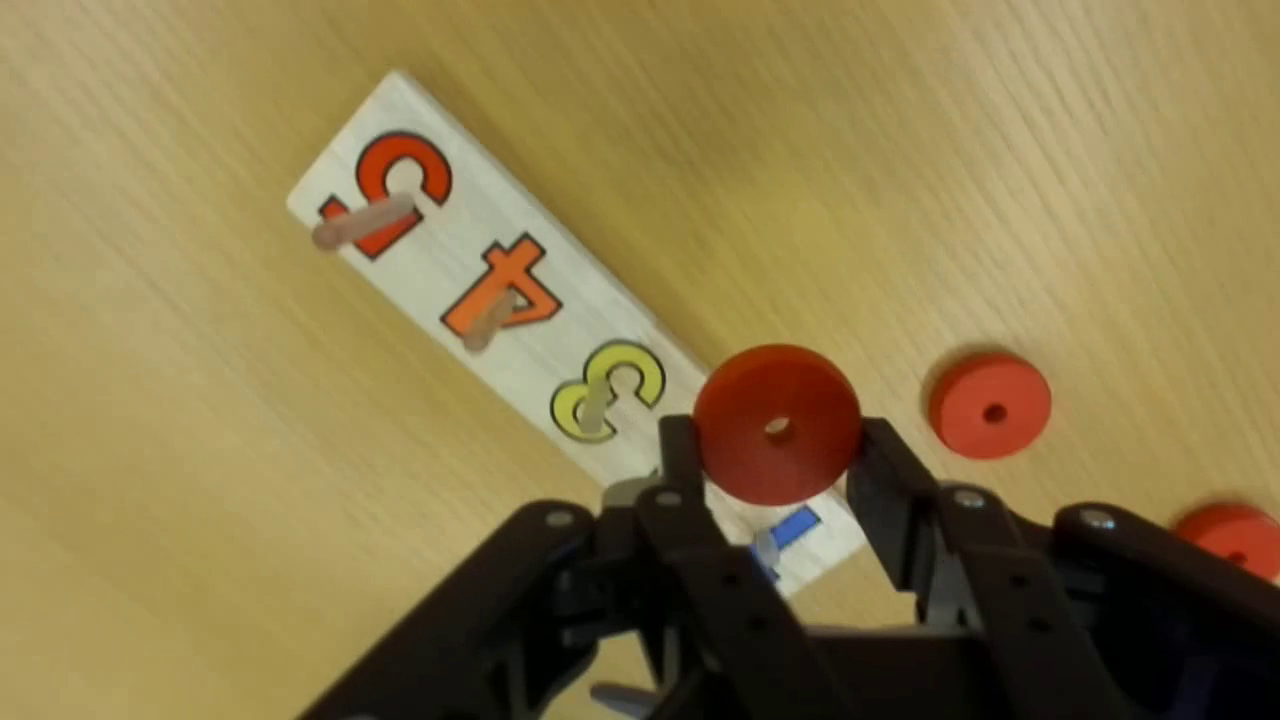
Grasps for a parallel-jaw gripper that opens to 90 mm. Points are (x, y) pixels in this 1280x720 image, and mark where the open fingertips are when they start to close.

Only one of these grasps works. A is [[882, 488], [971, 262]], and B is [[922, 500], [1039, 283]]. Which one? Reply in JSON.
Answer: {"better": "B", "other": "slips"}

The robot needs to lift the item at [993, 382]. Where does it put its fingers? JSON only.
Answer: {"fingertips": [[913, 455], [1062, 343]]}

